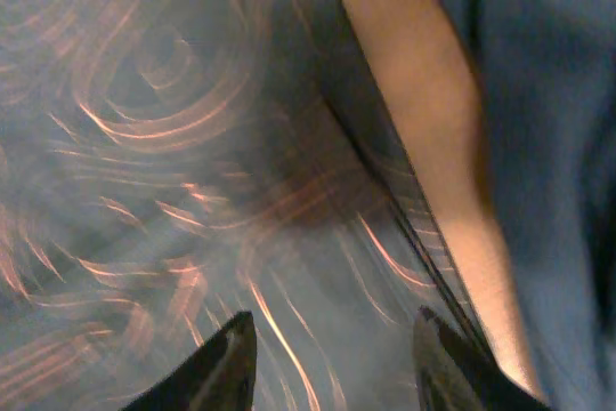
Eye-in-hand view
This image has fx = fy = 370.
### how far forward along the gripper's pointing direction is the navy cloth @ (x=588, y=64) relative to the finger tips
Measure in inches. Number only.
2.8

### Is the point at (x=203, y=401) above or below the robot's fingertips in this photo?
below

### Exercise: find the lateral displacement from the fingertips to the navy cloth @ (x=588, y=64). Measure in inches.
right by 3.6

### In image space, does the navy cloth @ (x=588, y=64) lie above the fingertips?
yes

